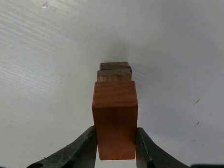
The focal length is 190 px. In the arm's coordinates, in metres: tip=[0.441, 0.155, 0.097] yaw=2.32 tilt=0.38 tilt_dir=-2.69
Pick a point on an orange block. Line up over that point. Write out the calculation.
Orange block: at (115, 119)
Where the gripper would land: (116, 131)
Gap right in the image ~ -0.001 m
Gap up in the image ~ 0.019 m
Image right, in the arm's axes = (cos(yaw), sin(yaw)) = (cos(2.32), sin(2.32)) = (-0.681, 0.732)
Image up, in the arm's axes = (-sin(yaw), cos(yaw)) = (-0.732, -0.681)
Move = gap right * image right + gap up * image up = -0.001 * (-0.681, 0.732) + 0.019 * (-0.732, -0.681) = (-0.013, -0.014) m
Goal = tip + move = (0.441, 0.155) + (-0.013, -0.014) = (0.428, 0.141) m
Distance to move = sqrt((-0.013)**2 + (-0.014)**2) = 0.019 m
Lined up to begin with (within 0.02 m)? 0.019 < 0.02, so yes
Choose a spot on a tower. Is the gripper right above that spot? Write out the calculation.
Tower: at (115, 71)
Where the gripper would land: (116, 131)
Gap right in the image ~ 0.003 m
Gap up in the image ~ 0.034 m
Image right, in the arm's axes = (cos(yaw), sin(yaw)) = (cos(2.32), sin(2.32)) = (-0.681, 0.732)
Image up, in the arm's axes = (-sin(yaw), cos(yaw)) = (-0.732, -0.681)
Move = gap right * image right + gap up * image up = 0.003 * (-0.681, 0.732) + 0.034 * (-0.732, -0.681) = (-0.027, -0.021) m
Goal = tip + move = (0.441, 0.155) + (-0.027, -0.021) = (0.414, 0.134) m
Distance to move = sqrt((-0.027)**2 + (-0.021)**2) = 0.034 m
Lined up (within 0.02 m)? 0.034 >= 0.02, so no
